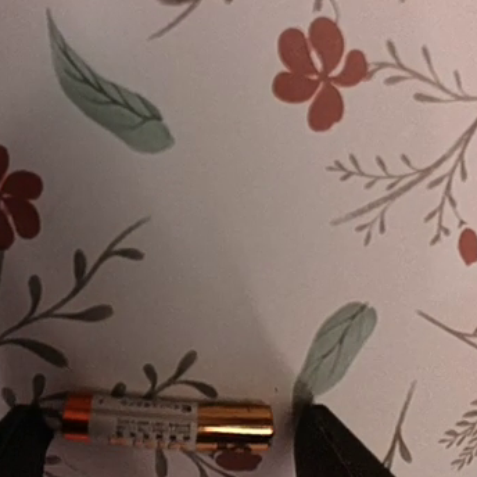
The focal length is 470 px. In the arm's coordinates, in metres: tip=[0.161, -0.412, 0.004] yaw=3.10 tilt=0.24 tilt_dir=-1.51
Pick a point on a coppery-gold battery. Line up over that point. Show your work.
Coppery-gold battery: pixel (94, 418)
Going straight down, the gripper lands at: (171, 433)
Gap right in the image ≈ -0.016 m
Gap up in the image ≈ 0.004 m
Image right, in the arm's axes = (cos(yaw), sin(yaw)) = (cos(3.10), sin(3.10)) = (-0.999, 0.042)
Image up, in the arm's axes = (-sin(yaw), cos(yaw)) = (-0.042, -0.999)
Move = gap right × image right + gap up × image up = -0.016 × (-0.999, 0.042) + 0.004 × (-0.042, -0.999) = (0.016, -0.005) m
Target = tip + move = (0.161, -0.412) + (0.016, -0.005) = (0.177, -0.417) m
Distance to move = √(0.016² + (-0.005)²) = 0.017 m
Lined up already (within 0.02 m)? 0.017 < 0.02, so yes
